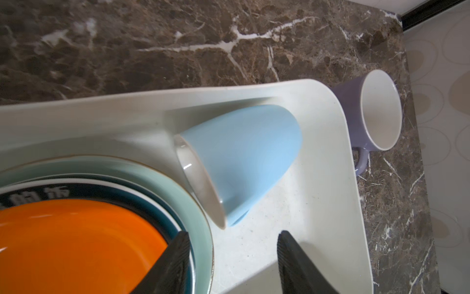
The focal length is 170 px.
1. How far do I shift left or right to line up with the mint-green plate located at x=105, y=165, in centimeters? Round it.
10 centimeters left
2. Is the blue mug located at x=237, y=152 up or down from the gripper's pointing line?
up
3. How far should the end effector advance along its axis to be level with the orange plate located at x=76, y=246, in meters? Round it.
0.01 meters
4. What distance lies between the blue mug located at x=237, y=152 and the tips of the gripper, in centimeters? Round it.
5 centimeters
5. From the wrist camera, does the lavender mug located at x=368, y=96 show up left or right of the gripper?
right
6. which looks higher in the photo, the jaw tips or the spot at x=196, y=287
the jaw tips
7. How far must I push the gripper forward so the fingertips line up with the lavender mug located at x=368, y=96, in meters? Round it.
0.16 meters
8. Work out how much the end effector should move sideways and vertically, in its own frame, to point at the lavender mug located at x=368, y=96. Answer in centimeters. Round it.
18 centimeters right, then 5 centimeters up
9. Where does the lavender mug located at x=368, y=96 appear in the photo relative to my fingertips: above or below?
above
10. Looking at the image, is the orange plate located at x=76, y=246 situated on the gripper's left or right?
left
